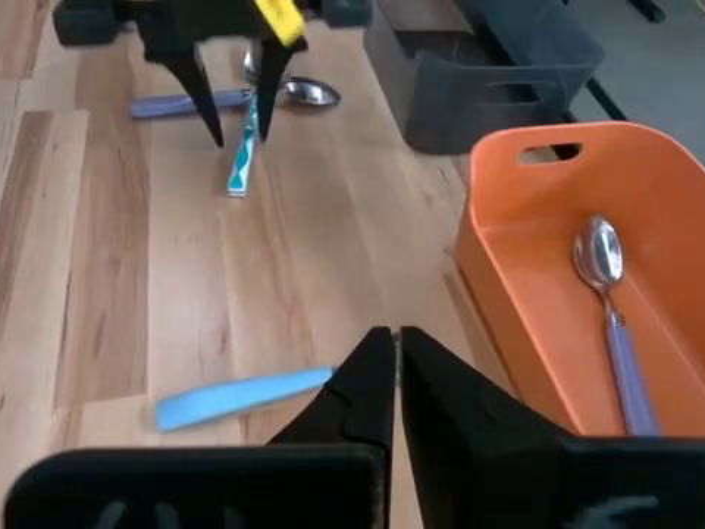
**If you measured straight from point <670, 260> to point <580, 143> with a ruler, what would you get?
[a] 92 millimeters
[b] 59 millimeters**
[a] 92 millimeters

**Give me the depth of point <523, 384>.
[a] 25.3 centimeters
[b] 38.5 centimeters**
[a] 25.3 centimeters

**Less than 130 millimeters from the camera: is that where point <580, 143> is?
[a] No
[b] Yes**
[a] No

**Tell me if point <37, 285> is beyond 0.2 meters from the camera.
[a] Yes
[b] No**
[a] Yes

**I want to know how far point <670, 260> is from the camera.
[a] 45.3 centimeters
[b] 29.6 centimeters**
[b] 29.6 centimeters

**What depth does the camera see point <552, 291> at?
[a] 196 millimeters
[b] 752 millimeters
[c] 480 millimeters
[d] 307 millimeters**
[d] 307 millimeters

